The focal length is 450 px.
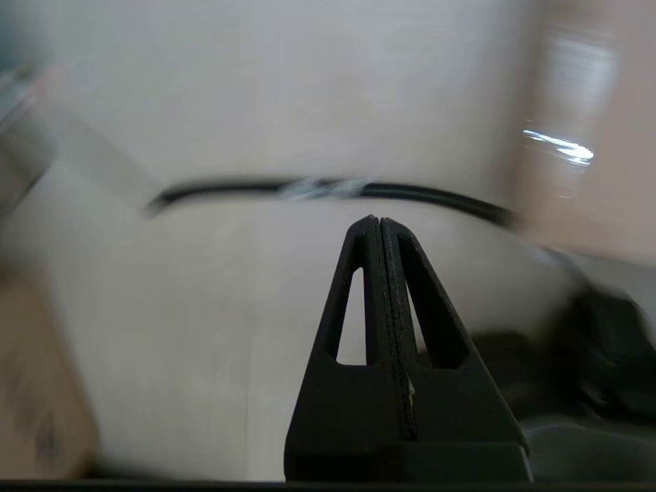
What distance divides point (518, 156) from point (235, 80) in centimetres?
36.1

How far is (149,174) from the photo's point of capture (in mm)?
666

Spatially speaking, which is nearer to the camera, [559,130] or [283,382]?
[559,130]

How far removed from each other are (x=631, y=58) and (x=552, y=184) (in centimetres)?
11.2

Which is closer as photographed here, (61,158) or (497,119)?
(497,119)

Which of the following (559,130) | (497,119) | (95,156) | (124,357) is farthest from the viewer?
(124,357)

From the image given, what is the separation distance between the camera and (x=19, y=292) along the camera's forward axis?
843 mm

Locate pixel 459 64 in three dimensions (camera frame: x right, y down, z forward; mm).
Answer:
(147, -204, 500)

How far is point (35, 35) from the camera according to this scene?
59.0 centimetres

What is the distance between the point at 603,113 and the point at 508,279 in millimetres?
293

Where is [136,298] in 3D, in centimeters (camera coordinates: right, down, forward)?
(-34.7, 9.4, 81.0)

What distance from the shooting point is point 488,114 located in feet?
1.703

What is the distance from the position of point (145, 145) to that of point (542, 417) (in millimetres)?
599

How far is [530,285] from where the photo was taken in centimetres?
61.0

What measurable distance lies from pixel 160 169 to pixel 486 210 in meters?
0.462

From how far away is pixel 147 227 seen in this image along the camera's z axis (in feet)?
2.356

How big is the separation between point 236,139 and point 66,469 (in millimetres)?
960

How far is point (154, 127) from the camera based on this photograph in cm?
62.5

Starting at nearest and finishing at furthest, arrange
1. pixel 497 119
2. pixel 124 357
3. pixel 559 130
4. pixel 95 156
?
pixel 559 130 → pixel 497 119 → pixel 95 156 → pixel 124 357

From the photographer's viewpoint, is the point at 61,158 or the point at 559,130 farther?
the point at 61,158

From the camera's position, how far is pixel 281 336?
774 mm

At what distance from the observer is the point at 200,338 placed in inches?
32.46

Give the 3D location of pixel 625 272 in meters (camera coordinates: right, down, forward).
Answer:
(0.389, 0.035, 0.573)
